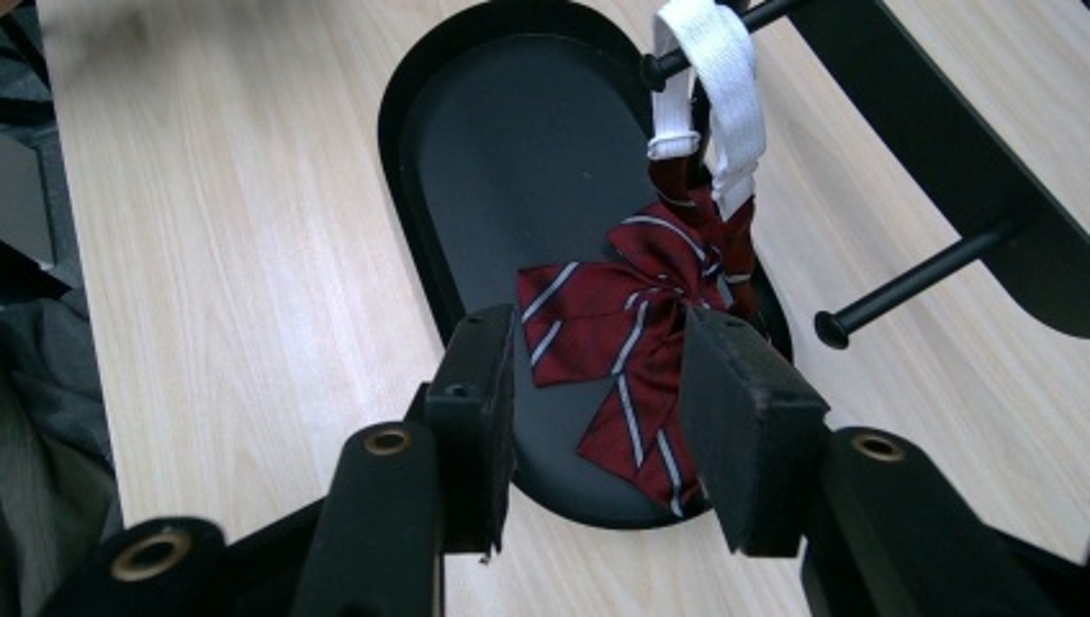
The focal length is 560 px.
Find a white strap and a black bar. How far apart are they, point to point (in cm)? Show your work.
White strap: at (705, 34), depth ≈ 12.1 cm
Black bar: at (834, 325), depth ≈ 10.9 cm
Difference in the image plane ≈ 6.6 cm
Depth difference = 12.1 - 10.9 = 1.2 cm
Straight-line distance = √(difference in the image plane² + depth difference²) = √(6.6² + 1.2²) = 6.7 cm
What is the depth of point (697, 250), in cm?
27.9
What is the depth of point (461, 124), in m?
0.335
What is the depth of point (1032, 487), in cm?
25.7
